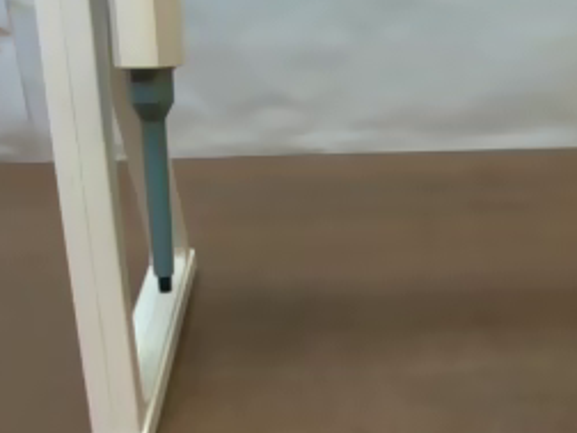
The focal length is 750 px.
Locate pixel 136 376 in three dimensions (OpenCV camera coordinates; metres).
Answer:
(-0.067, 0.071, 0.340)

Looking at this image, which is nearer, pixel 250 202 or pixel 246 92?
pixel 250 202

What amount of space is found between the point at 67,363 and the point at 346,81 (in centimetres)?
31.7

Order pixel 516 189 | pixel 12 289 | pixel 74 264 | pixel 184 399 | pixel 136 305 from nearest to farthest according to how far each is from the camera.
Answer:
pixel 74 264, pixel 184 399, pixel 136 305, pixel 12 289, pixel 516 189

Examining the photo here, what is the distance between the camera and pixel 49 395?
38.5 cm

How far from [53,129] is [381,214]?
0.275 metres

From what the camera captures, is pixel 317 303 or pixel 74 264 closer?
pixel 74 264

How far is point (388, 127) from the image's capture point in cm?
62.1

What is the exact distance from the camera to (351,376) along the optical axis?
37.9 cm

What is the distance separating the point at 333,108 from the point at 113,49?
34.8 cm

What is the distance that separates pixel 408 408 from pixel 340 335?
0.069m

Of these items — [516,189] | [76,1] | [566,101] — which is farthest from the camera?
[566,101]

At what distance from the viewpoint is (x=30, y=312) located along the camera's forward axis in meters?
0.450

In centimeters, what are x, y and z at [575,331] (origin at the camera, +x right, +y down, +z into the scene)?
(15.9, 6.3, 39.7)

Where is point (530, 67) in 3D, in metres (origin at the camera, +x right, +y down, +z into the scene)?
(0.196, -0.121, 0.593)

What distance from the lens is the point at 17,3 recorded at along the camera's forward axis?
0.594 metres

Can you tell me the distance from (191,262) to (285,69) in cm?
20.7

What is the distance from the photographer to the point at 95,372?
33.2 centimetres

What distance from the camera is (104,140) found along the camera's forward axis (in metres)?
0.308

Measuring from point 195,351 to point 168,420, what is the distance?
52mm

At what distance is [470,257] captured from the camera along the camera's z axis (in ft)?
1.550

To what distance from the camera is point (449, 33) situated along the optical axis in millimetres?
586

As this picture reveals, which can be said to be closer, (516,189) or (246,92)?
(516,189)
